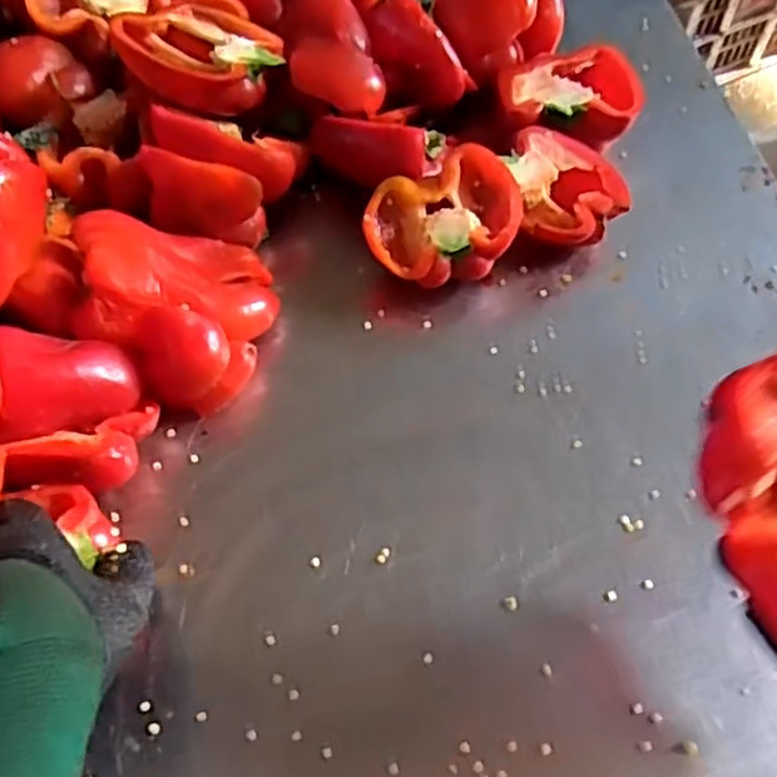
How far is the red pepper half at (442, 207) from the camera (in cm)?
51.5
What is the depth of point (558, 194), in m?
0.516
